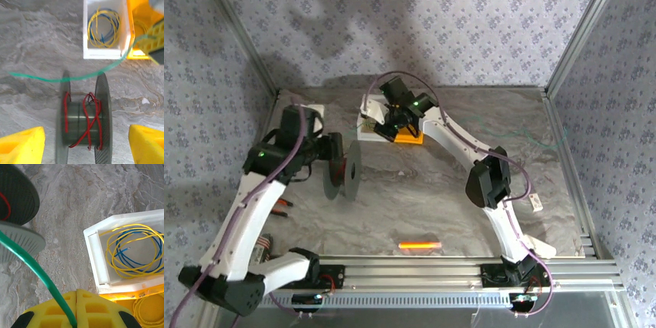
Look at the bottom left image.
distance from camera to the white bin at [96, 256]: 246 mm
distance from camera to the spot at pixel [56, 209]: 291 mm
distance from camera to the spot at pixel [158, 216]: 244 mm
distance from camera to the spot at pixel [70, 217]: 292 mm
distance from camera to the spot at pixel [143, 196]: 343 mm
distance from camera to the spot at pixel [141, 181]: 353 mm
